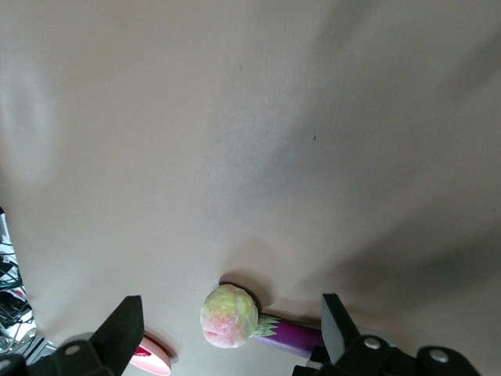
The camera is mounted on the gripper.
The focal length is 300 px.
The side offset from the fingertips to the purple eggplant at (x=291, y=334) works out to seven centimetres to the right.
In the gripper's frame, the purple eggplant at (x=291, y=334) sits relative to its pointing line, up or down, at sixteen centimetres down.
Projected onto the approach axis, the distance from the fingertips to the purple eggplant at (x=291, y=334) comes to twenty-two centimetres.
